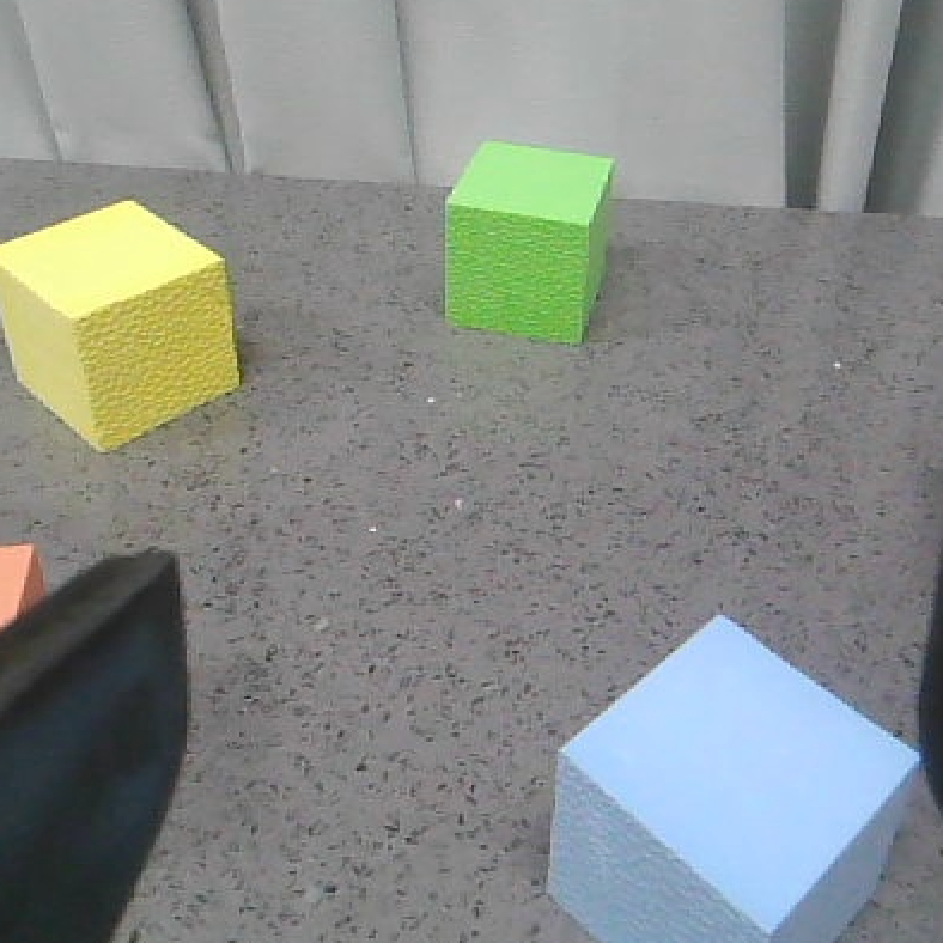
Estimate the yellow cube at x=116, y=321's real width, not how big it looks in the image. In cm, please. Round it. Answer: The real width of the yellow cube at x=116, y=321 is roughly 9 centimeters.
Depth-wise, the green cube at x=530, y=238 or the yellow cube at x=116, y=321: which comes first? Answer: Of the green cube at x=530, y=238 and the yellow cube at x=116, y=321, the lower depth value goes to the yellow cube.
